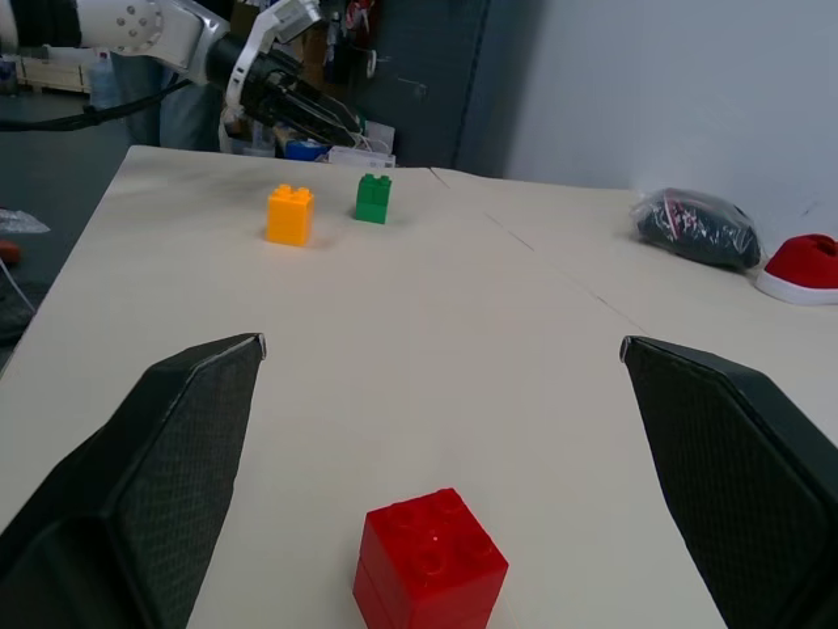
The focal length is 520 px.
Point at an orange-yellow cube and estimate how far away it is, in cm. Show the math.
Location: (290, 206)
Endpoints: (285, 242), (292, 190)
Span in pixels = sqrt((292 - 285)^2 + (242 - 190)^2) = 52 px
Actual span: about 4.1 cm
Depth = focal length * actual span / span in pixels = 520 * 4.1 / 52 = 41.0 cm
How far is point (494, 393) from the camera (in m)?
0.280
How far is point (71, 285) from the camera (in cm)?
30.8
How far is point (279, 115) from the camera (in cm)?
43.8
